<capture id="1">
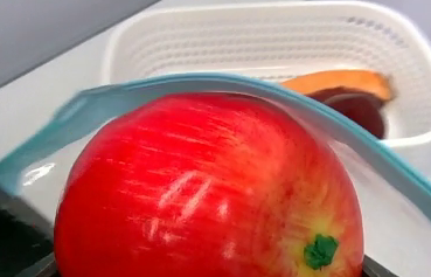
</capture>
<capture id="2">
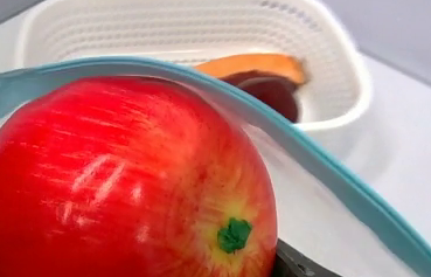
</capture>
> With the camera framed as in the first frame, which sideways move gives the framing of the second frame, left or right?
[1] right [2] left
1
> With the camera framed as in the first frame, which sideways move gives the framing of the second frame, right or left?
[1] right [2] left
1
